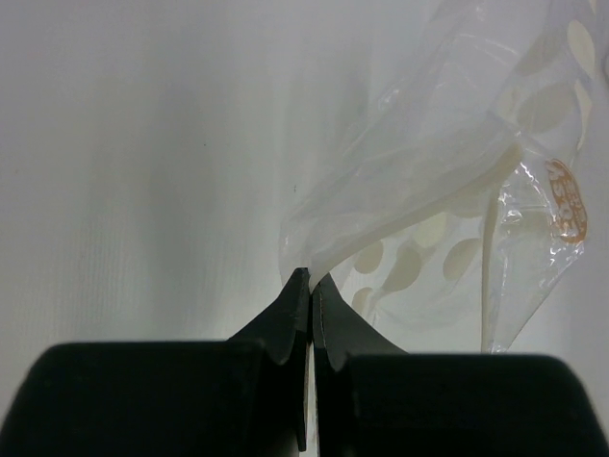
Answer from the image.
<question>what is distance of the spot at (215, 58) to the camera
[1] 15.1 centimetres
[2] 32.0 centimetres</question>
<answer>[2]</answer>
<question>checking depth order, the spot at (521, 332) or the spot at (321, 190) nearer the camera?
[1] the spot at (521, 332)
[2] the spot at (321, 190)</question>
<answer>[2]</answer>
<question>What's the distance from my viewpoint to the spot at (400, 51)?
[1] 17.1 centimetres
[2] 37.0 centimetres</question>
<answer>[2]</answer>
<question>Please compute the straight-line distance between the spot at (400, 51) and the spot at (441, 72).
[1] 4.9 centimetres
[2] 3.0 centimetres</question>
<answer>[1]</answer>
